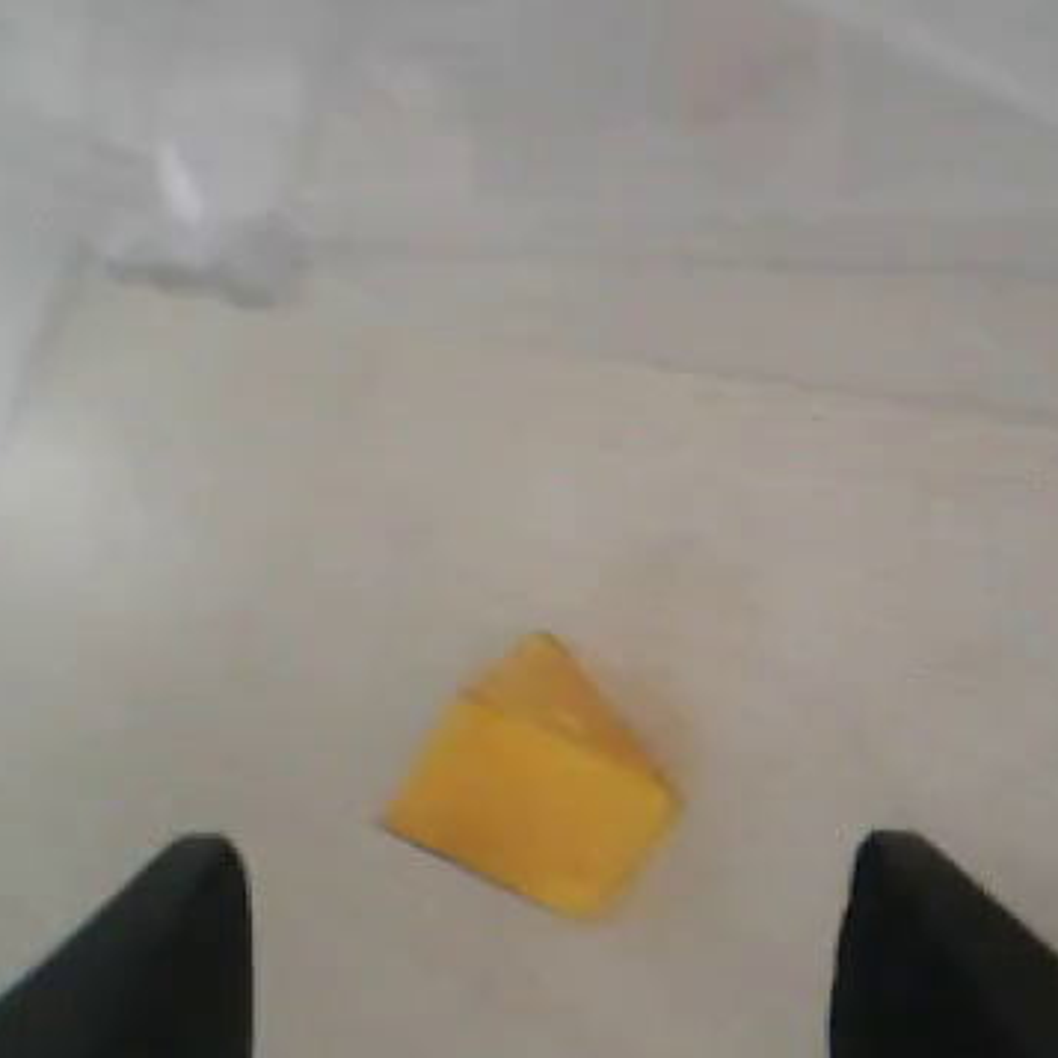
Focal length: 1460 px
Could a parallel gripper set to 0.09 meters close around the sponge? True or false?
True.

